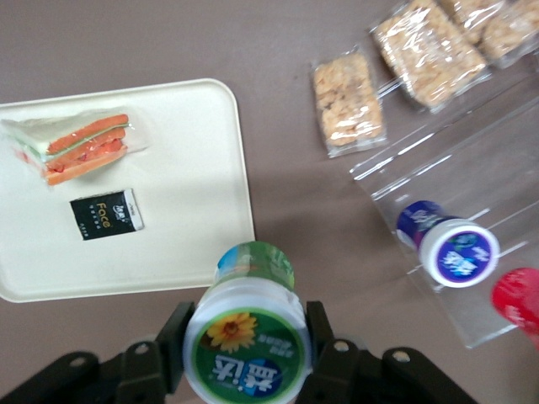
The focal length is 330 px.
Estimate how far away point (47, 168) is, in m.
0.333
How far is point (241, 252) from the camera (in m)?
0.194
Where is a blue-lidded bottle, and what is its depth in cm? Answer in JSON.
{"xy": [453, 250], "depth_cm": 25.3}
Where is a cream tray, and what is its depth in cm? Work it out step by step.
Location: (194, 168)
Endpoints: (112, 91), (129, 292)
Size in the image = sqrt((129 - 112)**2 + (292 - 91)**2) = 202 px
Actual size ~ 27.3 cm
Depth = focal length * actual size / size in the image = 330 * 27.3 / 202 = 44.6 cm
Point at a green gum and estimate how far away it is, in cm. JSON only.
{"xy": [248, 332], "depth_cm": 13.0}
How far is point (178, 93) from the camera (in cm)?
39.1
